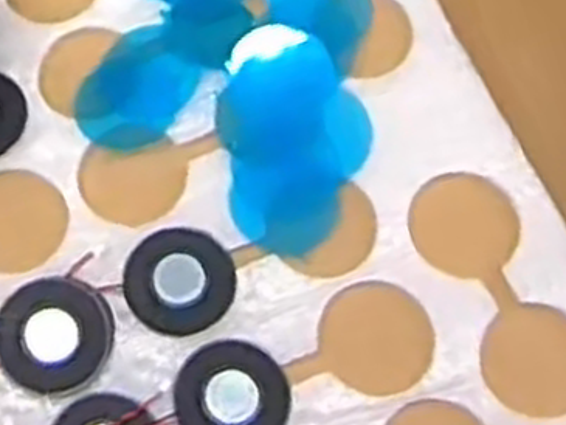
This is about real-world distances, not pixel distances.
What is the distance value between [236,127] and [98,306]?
0.243 ft

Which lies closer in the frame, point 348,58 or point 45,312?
point 45,312

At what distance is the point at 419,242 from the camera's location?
0.360 m

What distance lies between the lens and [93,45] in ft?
1.225

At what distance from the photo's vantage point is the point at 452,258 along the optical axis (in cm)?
36.0

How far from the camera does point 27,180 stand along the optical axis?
35.7 centimetres

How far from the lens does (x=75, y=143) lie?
362 mm

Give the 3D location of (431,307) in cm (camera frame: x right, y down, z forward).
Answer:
(4.5, 2.9, 35.2)

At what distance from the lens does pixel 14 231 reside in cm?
35.1

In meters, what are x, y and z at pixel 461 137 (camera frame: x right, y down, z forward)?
(0.057, -0.025, 0.370)

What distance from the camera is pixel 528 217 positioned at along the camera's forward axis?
36.5 cm

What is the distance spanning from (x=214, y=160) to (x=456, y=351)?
9.6cm

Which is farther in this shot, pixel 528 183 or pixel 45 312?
pixel 528 183

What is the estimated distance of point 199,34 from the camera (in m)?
0.376

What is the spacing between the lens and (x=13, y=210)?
35.4 centimetres

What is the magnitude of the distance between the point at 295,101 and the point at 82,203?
0.253 feet

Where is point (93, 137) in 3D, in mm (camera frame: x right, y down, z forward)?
(-62, -25, 362)

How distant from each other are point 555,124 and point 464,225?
15.5 cm

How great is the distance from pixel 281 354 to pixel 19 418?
0.081 meters
